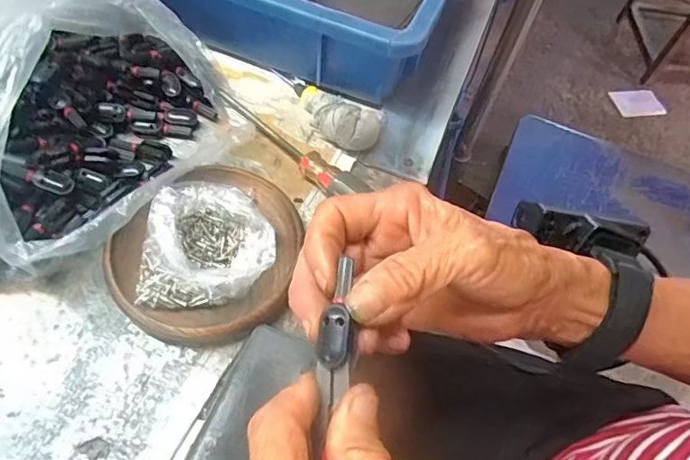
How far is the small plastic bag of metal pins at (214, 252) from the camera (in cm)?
30.2
